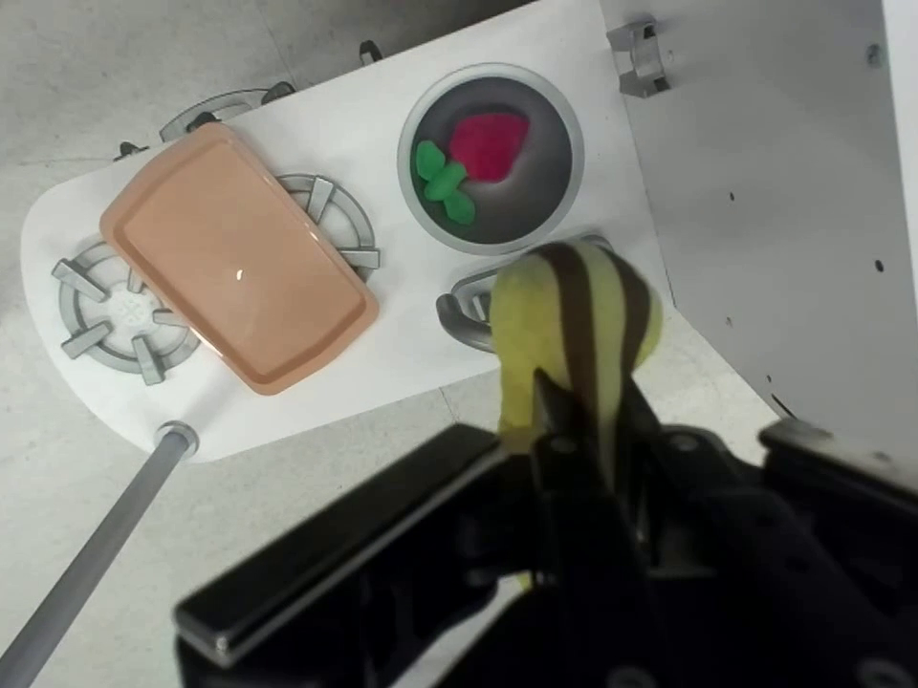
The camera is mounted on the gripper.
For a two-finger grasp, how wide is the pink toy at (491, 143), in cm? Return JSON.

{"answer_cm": 6.1}

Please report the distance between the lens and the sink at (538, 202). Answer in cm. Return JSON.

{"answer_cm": 64.5}

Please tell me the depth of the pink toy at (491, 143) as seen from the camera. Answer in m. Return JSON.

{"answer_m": 0.633}

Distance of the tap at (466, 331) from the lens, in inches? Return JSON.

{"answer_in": 20.4}

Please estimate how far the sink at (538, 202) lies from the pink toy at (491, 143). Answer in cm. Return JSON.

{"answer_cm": 6.8}

